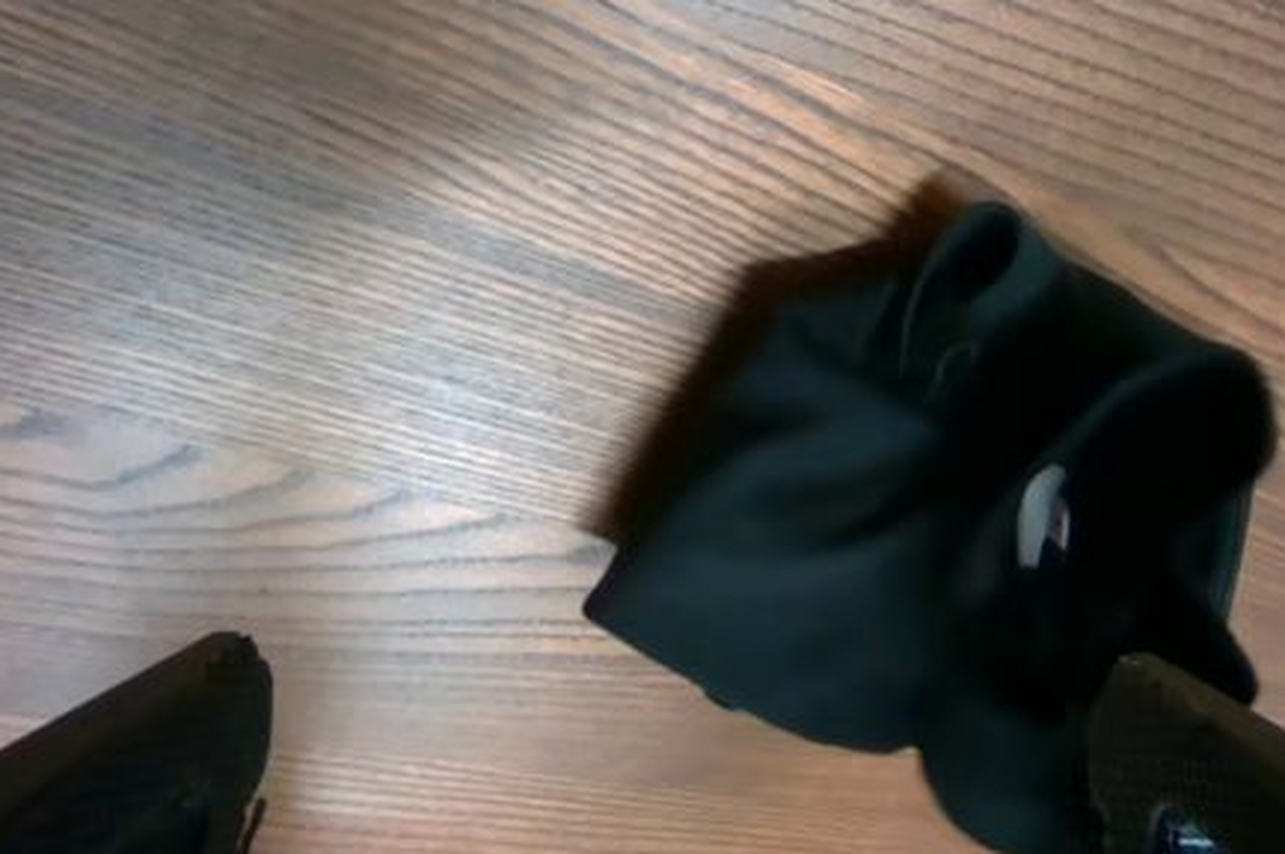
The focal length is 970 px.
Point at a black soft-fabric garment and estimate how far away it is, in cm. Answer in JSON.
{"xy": [965, 398], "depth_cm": 30.0}
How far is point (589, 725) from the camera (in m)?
0.37
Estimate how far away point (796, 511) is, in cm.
30.0
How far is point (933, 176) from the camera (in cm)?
28.2
